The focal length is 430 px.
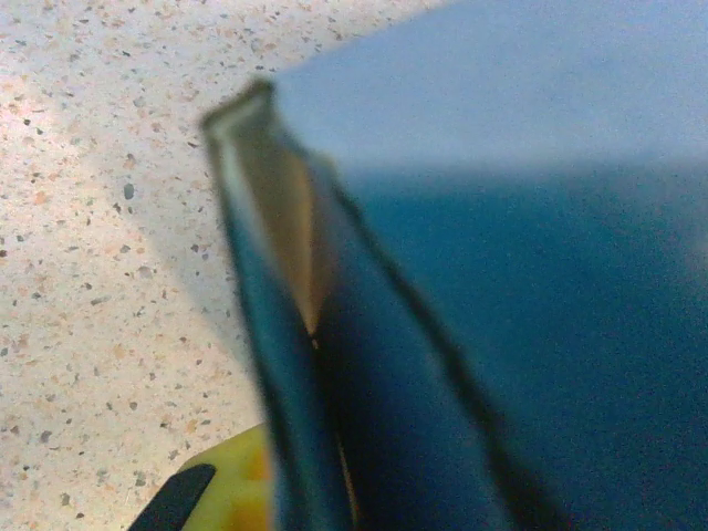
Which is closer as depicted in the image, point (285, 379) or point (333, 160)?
point (285, 379)

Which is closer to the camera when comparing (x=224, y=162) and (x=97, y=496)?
(x=97, y=496)

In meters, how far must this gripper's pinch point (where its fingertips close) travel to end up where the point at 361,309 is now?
0.042

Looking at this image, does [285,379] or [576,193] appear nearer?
[285,379]

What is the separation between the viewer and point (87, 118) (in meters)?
0.147

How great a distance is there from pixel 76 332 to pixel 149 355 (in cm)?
2.3

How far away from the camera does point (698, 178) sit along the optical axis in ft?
0.495

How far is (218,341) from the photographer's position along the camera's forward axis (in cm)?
13.6

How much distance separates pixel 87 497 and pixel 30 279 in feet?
0.220

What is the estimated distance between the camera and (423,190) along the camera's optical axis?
145 mm

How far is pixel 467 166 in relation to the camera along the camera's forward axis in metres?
0.149

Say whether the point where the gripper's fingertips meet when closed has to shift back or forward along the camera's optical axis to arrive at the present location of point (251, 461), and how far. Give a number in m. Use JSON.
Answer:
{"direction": "back", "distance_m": 0.027}

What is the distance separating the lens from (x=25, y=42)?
15.0 cm

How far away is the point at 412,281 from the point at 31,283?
0.117 metres

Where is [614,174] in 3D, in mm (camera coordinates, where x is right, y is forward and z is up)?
(92, 151, 32)

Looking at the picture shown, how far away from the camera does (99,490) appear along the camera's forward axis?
0.397 ft

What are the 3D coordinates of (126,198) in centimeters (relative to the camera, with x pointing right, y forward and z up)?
(-7.6, 14.2, 2.2)

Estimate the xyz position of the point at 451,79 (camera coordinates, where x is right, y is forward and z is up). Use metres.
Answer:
(0.037, 0.160, 0.069)

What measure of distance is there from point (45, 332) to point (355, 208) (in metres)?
0.102

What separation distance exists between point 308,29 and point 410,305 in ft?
0.387

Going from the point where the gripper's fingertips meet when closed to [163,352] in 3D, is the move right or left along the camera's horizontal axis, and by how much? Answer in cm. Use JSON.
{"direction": "left", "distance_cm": 6.0}

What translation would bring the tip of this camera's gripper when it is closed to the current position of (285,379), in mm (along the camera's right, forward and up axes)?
(-21, 32, 1)

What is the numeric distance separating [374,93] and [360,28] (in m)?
0.038

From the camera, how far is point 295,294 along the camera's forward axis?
0.130 metres

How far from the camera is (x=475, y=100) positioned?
15.8 centimetres
